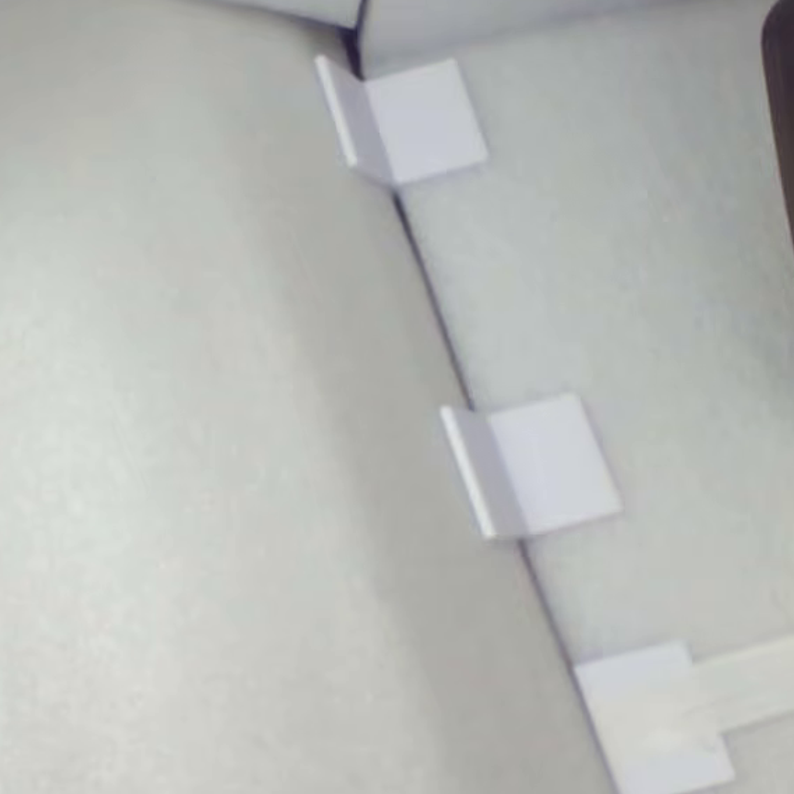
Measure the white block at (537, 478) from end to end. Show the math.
Real span ≈ 7.7 cm
Endpoints: (514, 408), (555, 531)
Span in pixels = √((555 - 514)² + (531 - 408)²) = 130 px
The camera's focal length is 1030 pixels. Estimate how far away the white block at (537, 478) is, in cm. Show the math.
Depth = focal length · real span / span in pixels = 1030 · 7.7 / 130 = 61.0 cm
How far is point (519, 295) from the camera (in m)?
0.650
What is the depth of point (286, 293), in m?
0.542
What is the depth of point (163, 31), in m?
0.564
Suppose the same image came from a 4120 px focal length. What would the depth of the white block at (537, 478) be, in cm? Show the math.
Depth = focal length · real span / span in pixels = 4120 · 7.7 / 130 = 244.0 cm
